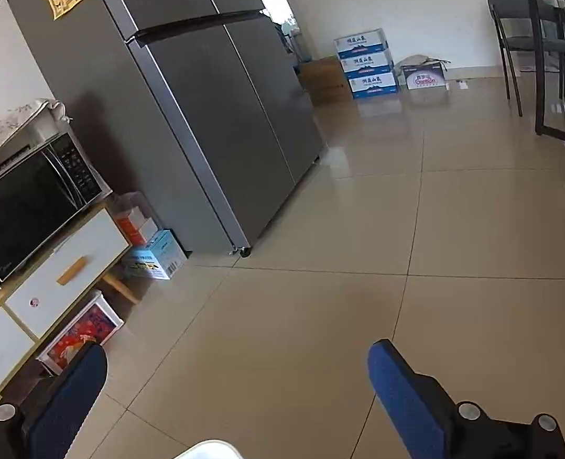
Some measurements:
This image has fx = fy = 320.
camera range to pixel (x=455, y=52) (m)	2.15
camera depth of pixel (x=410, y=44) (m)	2.30
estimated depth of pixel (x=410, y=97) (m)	2.11
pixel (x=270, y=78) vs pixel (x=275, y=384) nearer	pixel (x=275, y=384)
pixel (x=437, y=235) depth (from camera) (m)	0.86
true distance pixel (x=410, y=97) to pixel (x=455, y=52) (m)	0.78
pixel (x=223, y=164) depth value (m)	0.98
